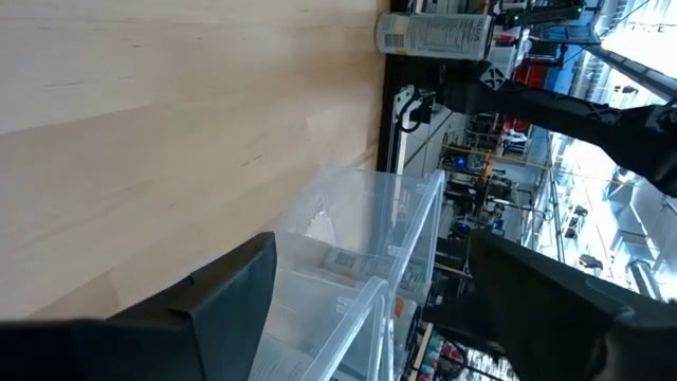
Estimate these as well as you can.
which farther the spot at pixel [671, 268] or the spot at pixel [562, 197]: the spot at pixel [562, 197]
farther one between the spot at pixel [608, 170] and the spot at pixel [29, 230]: the spot at pixel [608, 170]
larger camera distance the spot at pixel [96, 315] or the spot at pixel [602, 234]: the spot at pixel [602, 234]
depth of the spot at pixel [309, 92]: 1.2 feet
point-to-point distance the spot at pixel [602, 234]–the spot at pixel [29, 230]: 17.6 feet
